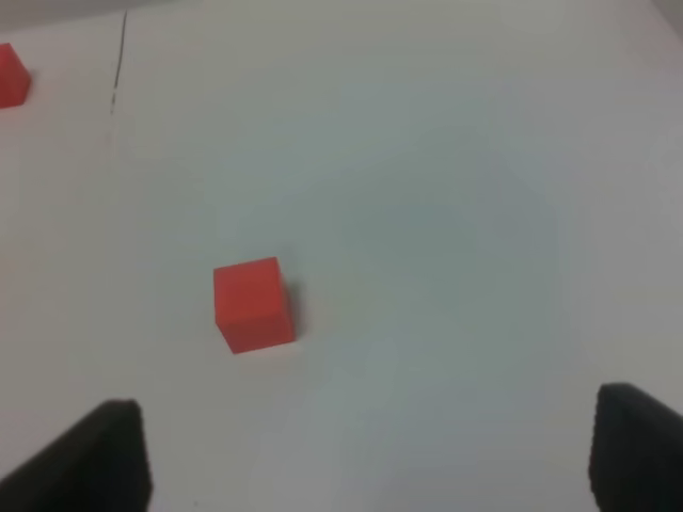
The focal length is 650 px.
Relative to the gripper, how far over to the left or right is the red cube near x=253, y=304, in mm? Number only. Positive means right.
-47
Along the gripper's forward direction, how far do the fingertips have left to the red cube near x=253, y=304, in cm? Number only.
23.4
